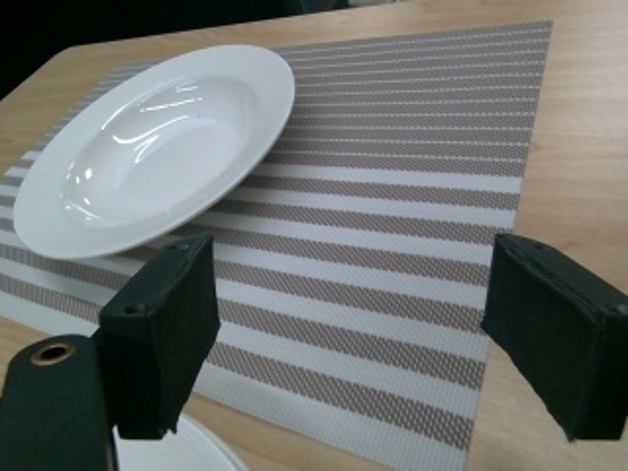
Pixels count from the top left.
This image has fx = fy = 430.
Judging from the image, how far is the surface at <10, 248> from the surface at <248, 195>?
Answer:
207 millimetres
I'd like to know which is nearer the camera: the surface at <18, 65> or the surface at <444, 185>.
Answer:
The surface at <444, 185>
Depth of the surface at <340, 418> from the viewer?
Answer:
174 millimetres
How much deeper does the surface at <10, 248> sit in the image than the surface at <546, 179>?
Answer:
122 millimetres
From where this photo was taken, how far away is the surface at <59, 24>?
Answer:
1146 millimetres
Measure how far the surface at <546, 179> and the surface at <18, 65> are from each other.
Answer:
1338 millimetres
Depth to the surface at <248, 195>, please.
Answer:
277 millimetres
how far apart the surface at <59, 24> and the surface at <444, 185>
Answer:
1306 millimetres
